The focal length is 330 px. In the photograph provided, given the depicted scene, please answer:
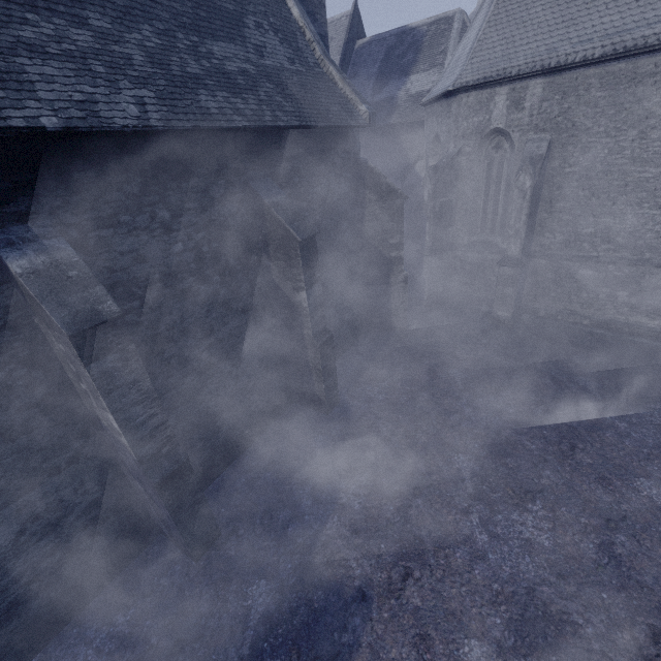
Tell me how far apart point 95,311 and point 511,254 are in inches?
456

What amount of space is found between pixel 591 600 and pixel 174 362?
7.76m

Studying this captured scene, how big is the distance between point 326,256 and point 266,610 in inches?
318

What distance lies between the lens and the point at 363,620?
504 cm

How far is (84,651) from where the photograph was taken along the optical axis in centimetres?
509

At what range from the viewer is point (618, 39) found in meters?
8.38

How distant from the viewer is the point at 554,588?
5125mm

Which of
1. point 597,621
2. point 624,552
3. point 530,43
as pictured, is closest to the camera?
point 597,621

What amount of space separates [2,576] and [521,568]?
304 inches

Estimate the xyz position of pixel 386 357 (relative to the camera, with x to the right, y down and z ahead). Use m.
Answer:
(1.91, 0.93, 11.20)

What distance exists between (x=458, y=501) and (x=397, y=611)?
89.7 inches

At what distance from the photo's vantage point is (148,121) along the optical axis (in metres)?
4.71

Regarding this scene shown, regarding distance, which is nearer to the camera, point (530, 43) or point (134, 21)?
point (134, 21)

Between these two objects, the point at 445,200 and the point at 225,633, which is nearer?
the point at 225,633

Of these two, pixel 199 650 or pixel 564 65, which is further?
pixel 564 65

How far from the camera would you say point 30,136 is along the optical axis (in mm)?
4035

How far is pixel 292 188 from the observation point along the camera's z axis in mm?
8047

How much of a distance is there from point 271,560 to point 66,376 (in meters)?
4.58

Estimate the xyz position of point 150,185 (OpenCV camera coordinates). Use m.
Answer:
(-2.89, -2.32, 5.29)

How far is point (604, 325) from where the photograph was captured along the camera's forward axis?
10953mm

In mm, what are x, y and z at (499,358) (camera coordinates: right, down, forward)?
(5333, 897, 10438)

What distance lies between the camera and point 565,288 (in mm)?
11328

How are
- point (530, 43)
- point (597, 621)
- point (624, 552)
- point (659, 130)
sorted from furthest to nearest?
1. point (530, 43)
2. point (659, 130)
3. point (624, 552)
4. point (597, 621)
